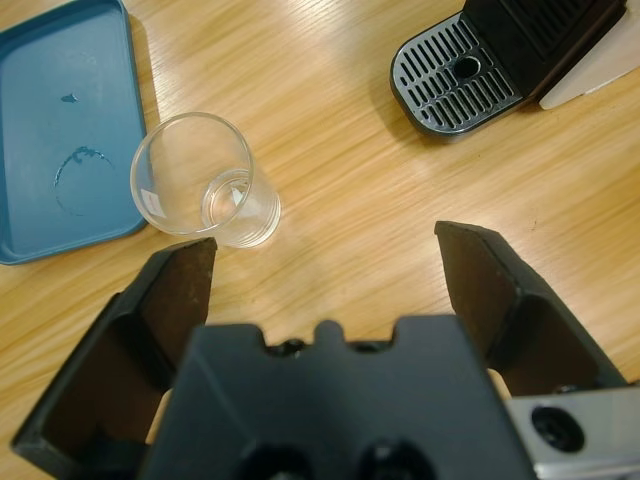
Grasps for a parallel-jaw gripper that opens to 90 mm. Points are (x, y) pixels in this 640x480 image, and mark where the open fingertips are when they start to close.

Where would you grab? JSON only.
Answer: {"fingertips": [[166, 239], [248, 129]]}

